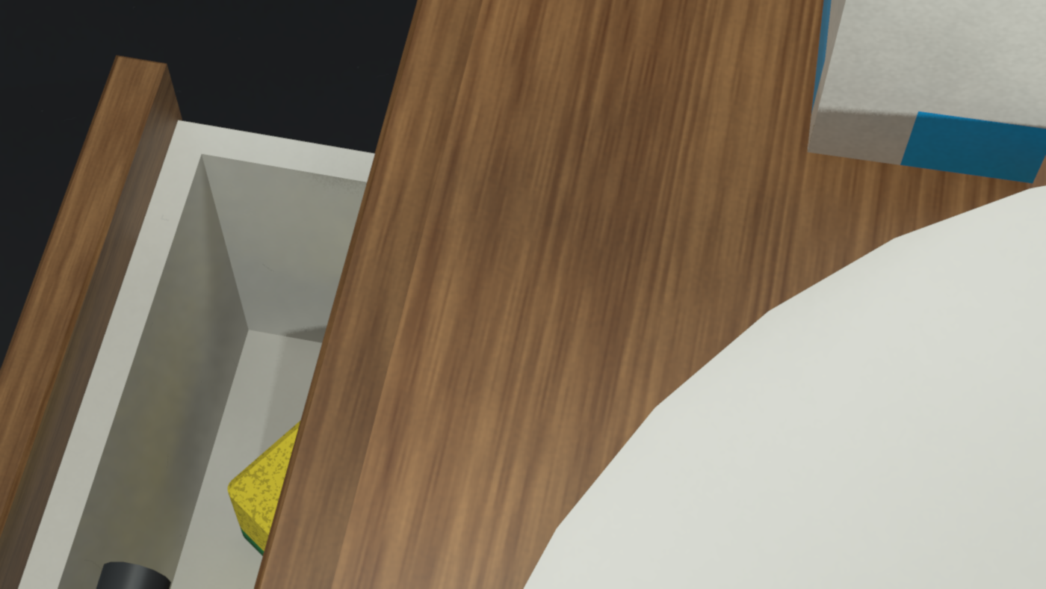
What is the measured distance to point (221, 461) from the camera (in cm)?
50.0

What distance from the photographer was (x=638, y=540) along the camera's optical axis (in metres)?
0.207

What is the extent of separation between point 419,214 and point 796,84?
0.054 meters

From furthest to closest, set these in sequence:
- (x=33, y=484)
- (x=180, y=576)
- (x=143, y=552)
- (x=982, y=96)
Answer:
1. (x=180, y=576)
2. (x=143, y=552)
3. (x=33, y=484)
4. (x=982, y=96)

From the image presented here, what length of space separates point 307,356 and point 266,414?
0.020 metres

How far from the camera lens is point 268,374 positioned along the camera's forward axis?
512 mm

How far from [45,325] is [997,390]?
23.5cm

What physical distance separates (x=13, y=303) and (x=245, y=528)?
72.7 centimetres

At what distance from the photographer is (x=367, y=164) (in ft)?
1.440

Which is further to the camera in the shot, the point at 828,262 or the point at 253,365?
the point at 253,365

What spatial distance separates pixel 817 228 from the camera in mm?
243

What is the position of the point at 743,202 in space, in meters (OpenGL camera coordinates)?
(0.029, 0.012, -0.245)

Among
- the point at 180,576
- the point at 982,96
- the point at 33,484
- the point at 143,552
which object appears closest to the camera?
the point at 982,96

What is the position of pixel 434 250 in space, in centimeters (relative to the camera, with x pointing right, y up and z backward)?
(-1.1, 0.6, -24.1)

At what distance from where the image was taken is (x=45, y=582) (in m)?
0.389

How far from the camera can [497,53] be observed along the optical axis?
256 millimetres

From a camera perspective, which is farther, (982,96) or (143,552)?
(143,552)

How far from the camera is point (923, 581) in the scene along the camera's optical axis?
211mm

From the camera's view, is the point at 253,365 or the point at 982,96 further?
the point at 253,365

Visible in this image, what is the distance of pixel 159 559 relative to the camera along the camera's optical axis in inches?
18.36

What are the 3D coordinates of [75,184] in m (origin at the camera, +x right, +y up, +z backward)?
(-0.098, 0.024, -0.411)

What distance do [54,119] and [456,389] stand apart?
81.5 cm
